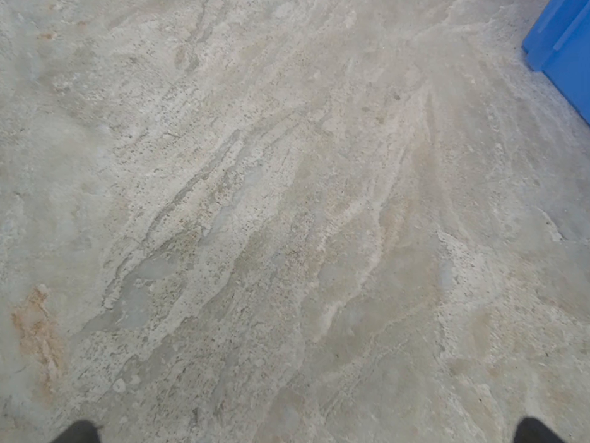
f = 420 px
[INFO] estimated depth of the spot at (208, 354): 224 millimetres.
[INFO] the spot at (424, 341) or the spot at (580, 243) in front: The spot at (424, 341).
[INFO] the spot at (363, 126) z distance from camera: 295 millimetres.
[INFO] the spot at (215, 104) observed depth: 286 millimetres.
[INFO] the spot at (74, 17) depth: 300 millimetres.
[INFO] dist the spot at (580, 243) to the spot at (74, 17): 384 millimetres.
[INFO] camera-to-spot at (489, 206) distance: 285 millimetres.
